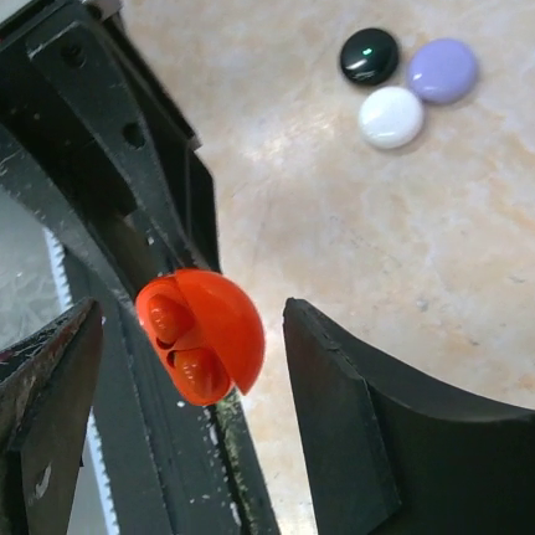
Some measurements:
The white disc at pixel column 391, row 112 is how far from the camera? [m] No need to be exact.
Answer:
0.38 m.
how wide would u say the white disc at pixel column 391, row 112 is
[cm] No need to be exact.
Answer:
5 cm.
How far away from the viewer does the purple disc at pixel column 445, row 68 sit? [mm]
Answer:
365 mm.
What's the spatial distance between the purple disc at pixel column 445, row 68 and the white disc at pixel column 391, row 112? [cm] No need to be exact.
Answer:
5 cm.
